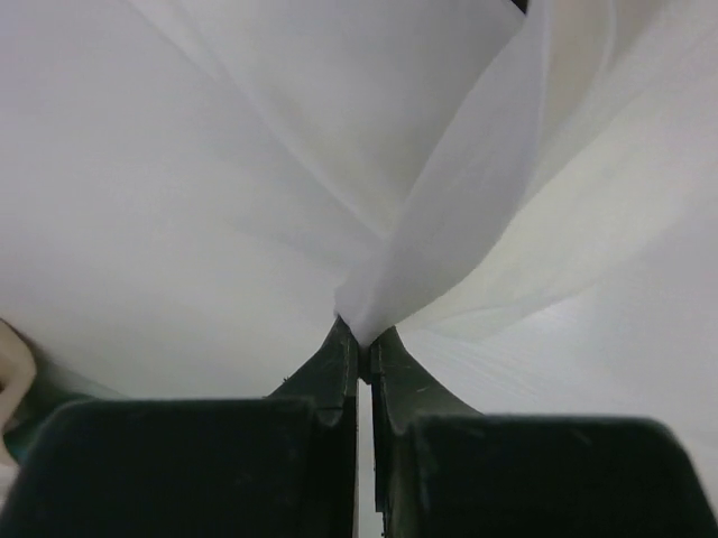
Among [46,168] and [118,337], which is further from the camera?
[118,337]

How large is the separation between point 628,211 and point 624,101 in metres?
0.050

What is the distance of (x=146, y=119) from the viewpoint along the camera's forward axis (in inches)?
9.90

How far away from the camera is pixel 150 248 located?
30.0 cm

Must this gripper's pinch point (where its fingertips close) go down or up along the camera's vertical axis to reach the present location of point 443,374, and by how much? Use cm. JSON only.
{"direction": "down", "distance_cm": 4.9}

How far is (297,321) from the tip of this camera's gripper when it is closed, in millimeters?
153

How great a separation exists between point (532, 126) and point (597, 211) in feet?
0.170

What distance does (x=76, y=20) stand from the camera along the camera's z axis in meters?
0.234

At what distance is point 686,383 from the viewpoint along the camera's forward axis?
23.7 centimetres

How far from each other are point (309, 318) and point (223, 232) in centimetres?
7.8

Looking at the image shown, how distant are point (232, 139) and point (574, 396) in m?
0.249

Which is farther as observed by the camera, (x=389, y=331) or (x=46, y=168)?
(x=46, y=168)

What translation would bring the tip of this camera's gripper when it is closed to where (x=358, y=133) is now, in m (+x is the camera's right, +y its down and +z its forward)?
(-0.004, -0.088, 0.072)

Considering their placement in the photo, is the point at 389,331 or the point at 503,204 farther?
the point at 503,204

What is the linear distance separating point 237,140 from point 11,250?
9.46 inches

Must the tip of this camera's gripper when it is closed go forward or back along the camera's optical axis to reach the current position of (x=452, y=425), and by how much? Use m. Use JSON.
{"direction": "back", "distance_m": 0.116}

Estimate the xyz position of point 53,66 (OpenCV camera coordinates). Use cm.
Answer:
(-18.1, -11.8, 25.2)

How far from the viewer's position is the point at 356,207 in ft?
0.793

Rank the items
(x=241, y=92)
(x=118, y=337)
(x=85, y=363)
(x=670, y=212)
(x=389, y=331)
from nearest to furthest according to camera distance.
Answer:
(x=389, y=331) → (x=670, y=212) → (x=241, y=92) → (x=118, y=337) → (x=85, y=363)

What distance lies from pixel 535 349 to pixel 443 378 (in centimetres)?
6.2

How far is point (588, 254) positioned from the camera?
0.217 m

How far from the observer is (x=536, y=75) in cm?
18.6

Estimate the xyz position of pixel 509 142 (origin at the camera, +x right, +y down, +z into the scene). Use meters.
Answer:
(0.067, -0.059, 0.201)

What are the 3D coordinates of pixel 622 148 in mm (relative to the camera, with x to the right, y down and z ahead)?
(113, -53, 190)

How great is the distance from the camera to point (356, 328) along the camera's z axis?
12.7cm

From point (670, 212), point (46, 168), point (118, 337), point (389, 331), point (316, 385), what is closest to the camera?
point (316, 385)

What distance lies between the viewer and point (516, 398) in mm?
275
